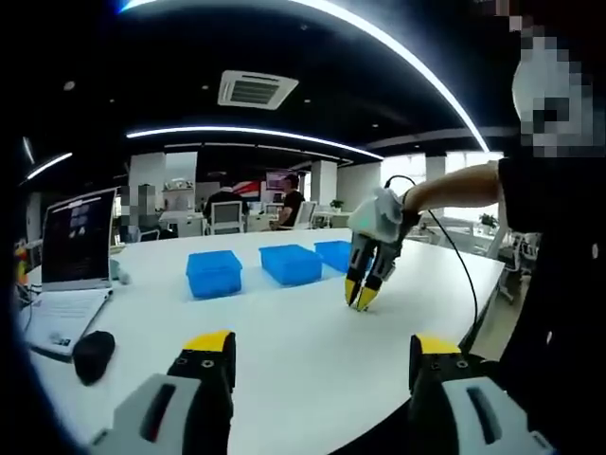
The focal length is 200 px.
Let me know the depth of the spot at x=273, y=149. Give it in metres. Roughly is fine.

4.84 metres

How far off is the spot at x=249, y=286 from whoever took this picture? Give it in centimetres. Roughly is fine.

42 centimetres

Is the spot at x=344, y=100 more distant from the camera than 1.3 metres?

Yes

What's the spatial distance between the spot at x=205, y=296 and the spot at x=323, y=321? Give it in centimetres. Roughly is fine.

24 centimetres

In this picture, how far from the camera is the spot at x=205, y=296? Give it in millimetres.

347 millimetres

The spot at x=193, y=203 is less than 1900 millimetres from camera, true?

No

